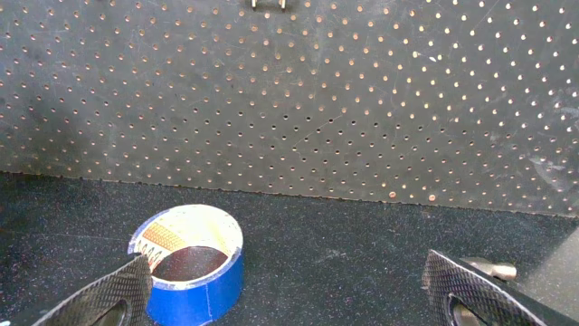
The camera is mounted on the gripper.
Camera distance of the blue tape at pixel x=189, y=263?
It's roughly 0.279 m from the lens.
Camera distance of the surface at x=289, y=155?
It's roughly 0.355 m from the lens.
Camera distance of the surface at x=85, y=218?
It's roughly 0.321 m from the lens.
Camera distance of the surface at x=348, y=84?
It's roughly 0.315 m from the lens.
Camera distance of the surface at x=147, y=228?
It's roughly 0.242 m from the lens.
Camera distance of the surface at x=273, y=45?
It's roughly 0.301 m from the lens.
